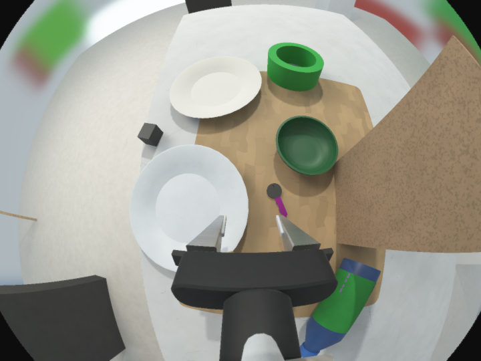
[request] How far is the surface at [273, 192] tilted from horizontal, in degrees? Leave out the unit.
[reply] 0
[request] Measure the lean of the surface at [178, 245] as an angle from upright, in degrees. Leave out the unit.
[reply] 67
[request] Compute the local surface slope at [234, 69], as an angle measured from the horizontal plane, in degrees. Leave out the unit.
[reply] 26
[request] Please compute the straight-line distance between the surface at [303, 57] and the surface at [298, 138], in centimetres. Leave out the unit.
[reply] 19.2
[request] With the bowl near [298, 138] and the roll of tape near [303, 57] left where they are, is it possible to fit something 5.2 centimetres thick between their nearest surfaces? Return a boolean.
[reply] true
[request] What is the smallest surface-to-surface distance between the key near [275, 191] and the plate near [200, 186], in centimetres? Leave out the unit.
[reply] 3.3
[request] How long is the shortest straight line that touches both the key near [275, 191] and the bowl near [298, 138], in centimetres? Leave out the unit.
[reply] 2.8
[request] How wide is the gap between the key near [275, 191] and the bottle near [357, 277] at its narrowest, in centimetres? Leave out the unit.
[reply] 9.9
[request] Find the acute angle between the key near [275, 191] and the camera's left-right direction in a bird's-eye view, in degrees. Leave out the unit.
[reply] 60
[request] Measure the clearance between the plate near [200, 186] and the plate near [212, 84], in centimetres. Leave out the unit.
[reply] 4.7
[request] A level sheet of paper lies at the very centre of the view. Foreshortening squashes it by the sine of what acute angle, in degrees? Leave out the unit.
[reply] 74
